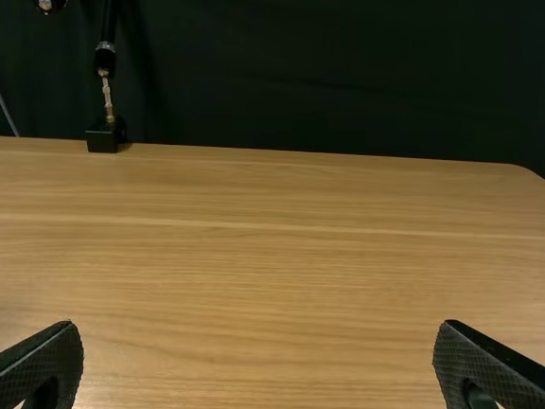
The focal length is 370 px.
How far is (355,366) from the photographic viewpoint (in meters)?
0.271

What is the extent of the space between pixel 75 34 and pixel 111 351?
554 mm

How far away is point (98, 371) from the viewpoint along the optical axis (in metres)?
0.247

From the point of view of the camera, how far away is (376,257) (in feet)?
1.273

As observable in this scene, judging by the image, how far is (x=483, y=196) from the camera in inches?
21.01

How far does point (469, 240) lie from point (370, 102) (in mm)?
334

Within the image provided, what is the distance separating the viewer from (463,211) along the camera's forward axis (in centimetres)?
49.2

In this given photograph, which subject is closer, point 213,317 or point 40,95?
point 213,317

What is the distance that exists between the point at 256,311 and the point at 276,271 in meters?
0.056

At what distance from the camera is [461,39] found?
627 millimetres

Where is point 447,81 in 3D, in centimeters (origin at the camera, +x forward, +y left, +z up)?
(65.9, -30.7, 21.6)

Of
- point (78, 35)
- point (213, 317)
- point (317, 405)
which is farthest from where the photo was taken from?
point (78, 35)

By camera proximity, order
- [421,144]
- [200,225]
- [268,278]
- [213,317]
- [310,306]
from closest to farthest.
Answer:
[213,317] → [310,306] → [268,278] → [200,225] → [421,144]

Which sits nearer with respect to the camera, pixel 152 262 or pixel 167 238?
pixel 152 262

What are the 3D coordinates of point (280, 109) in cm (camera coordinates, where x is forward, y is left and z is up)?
(67.7, -1.4, 17.5)

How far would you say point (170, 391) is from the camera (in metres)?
0.240

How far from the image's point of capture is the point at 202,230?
1.329 ft

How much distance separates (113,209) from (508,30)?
678 millimetres

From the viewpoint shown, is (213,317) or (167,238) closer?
(213,317)

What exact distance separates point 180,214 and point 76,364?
34.4 centimetres

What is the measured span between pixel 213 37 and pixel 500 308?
560 millimetres

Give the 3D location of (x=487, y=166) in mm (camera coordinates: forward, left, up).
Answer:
(637, -365, 65)

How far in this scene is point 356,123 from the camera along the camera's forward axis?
0.691 meters
